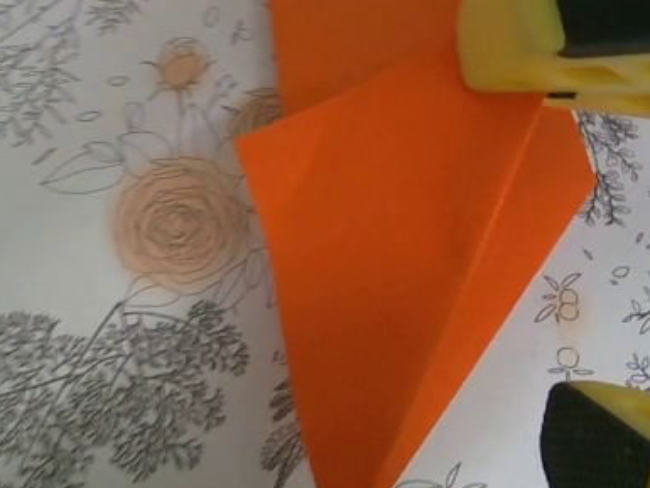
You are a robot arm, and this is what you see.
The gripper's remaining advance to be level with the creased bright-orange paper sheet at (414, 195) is 4.7 cm.
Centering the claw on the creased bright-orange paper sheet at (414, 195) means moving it 3.3 cm to the right and 1.1 cm up.
